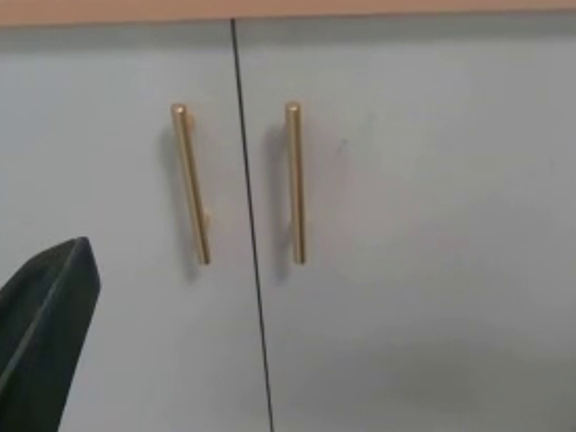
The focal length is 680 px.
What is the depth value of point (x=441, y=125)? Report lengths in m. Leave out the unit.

0.522

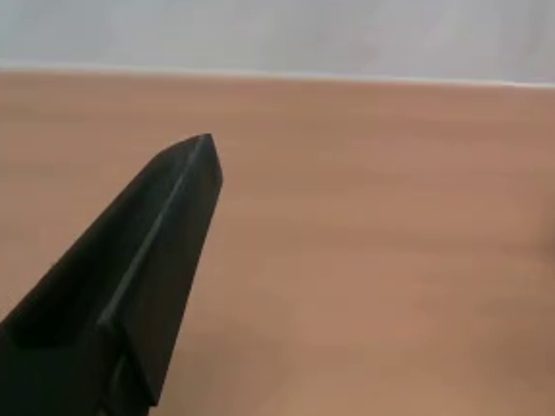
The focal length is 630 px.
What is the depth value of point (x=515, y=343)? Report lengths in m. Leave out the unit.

0.538

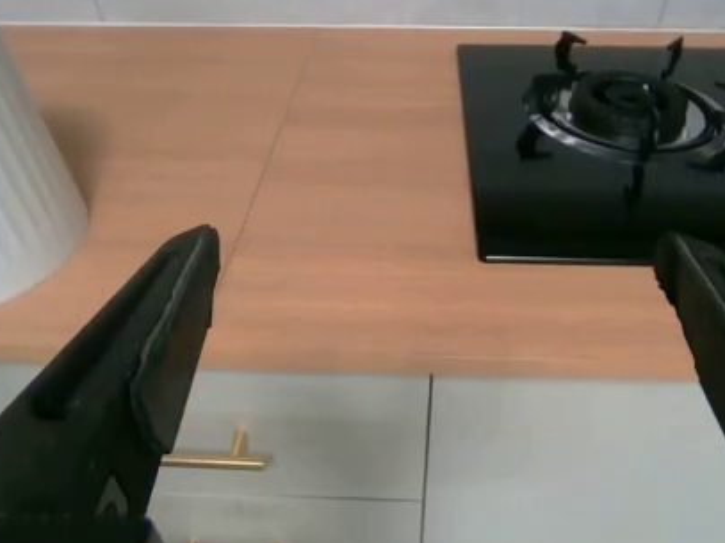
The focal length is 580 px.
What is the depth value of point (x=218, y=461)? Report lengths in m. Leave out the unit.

0.494

